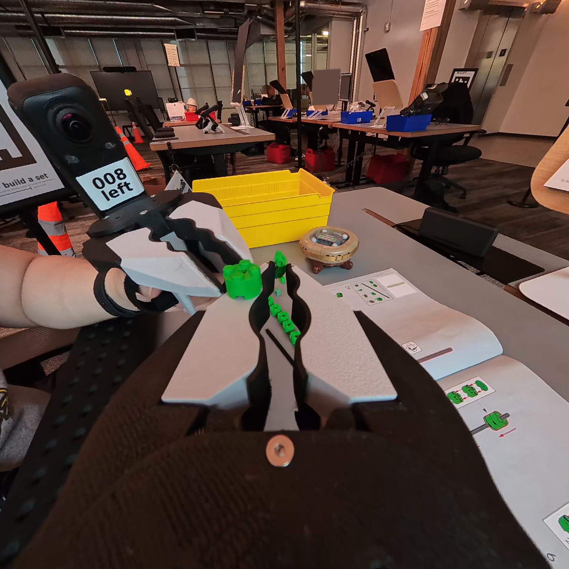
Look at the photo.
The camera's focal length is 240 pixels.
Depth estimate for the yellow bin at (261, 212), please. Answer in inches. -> about 18.1 in
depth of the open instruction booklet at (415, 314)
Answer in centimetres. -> about 32.9 cm
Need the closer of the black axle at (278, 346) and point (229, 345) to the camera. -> point (229, 345)
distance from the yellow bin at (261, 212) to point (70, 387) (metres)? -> about 0.369 m
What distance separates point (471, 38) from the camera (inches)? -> about 175.7 in
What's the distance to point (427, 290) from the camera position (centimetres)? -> about 37.5 cm
